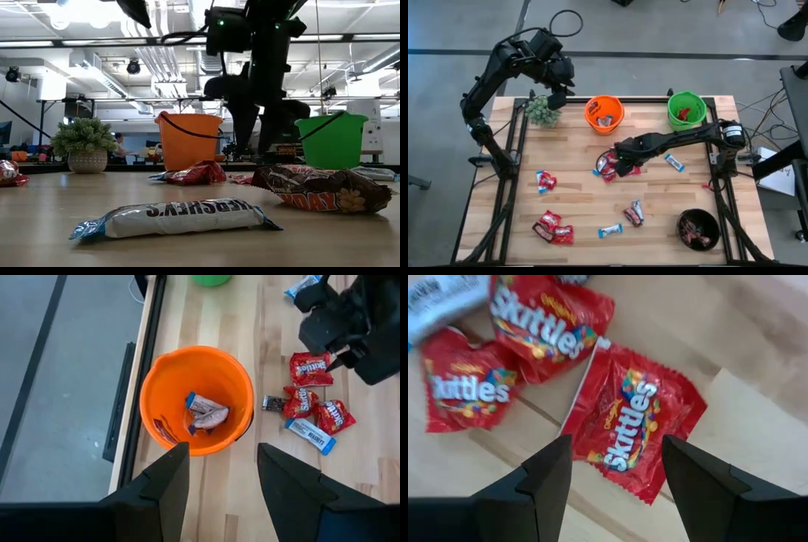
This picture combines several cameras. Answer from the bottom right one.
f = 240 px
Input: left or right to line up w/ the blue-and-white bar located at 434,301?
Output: Left
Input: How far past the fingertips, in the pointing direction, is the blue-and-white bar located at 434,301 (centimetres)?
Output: Approx. 5.2 centimetres
